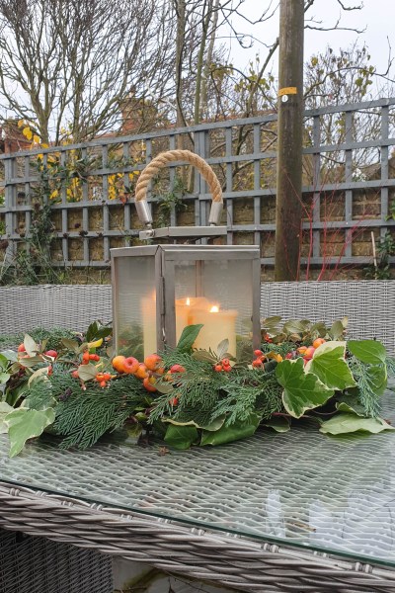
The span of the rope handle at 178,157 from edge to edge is 0.13 meters.
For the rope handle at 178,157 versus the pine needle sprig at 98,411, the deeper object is the rope handle.
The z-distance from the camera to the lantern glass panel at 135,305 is 1.56 meters.
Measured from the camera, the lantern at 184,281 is 1.49 meters away.
